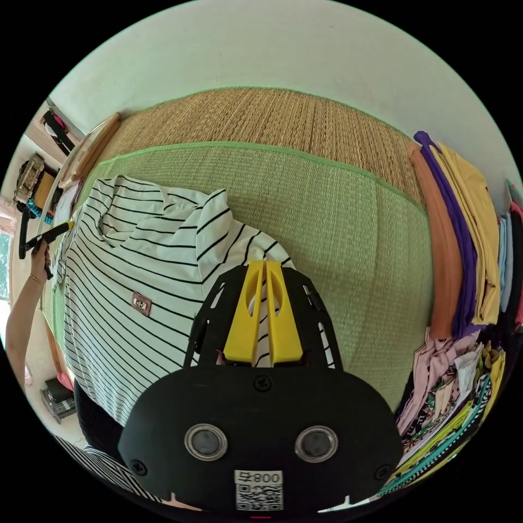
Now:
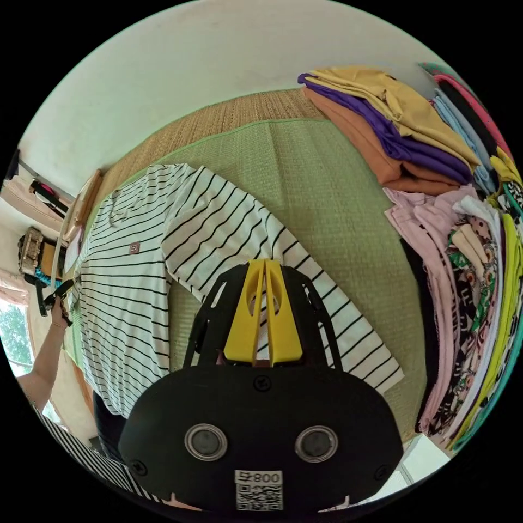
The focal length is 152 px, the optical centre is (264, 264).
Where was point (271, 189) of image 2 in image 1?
[355, 307]
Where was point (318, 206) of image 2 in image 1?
[381, 338]
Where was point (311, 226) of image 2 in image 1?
[367, 358]
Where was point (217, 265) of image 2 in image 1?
hidden
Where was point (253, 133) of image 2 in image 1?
[356, 188]
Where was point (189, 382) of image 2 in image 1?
on the gripper
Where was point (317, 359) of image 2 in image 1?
on the gripper
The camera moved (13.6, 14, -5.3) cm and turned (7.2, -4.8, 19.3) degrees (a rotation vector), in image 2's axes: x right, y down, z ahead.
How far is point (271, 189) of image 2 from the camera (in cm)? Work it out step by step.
Same point in image 1: (355, 307)
Lens distortion: too large to triangulate
Depth ≈ 20.8 cm
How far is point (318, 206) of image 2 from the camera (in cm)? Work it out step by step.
Same point in image 1: (381, 338)
Lens distortion: too large to triangulate
Depth ≈ 19.1 cm
